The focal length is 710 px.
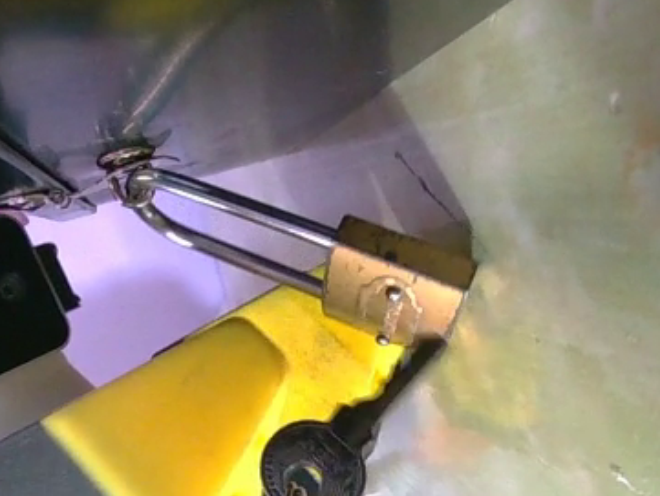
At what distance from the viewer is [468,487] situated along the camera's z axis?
17.2 centimetres

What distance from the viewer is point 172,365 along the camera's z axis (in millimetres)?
124

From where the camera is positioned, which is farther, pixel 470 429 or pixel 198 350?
pixel 470 429

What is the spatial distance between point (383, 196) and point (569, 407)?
74mm

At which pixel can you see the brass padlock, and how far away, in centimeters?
[397,280], 13.0 centimeters

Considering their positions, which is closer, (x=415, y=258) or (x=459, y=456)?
(x=415, y=258)

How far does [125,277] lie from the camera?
73.3 centimetres

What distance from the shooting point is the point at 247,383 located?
0.125m

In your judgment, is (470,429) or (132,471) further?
(470,429)

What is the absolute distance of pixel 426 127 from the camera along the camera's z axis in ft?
0.454

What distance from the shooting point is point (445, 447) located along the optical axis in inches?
7.18

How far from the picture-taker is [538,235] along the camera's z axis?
11.1 cm

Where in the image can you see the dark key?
(317, 463)

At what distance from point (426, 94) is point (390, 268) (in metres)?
0.033

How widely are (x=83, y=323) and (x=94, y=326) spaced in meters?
0.012

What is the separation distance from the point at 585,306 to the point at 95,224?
684mm

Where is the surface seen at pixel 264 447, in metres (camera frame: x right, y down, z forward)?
(-0.012, 0.036, 0.128)

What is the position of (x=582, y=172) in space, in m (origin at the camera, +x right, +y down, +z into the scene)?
(0.033, -0.010, 0.096)

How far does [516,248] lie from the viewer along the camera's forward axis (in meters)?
0.118
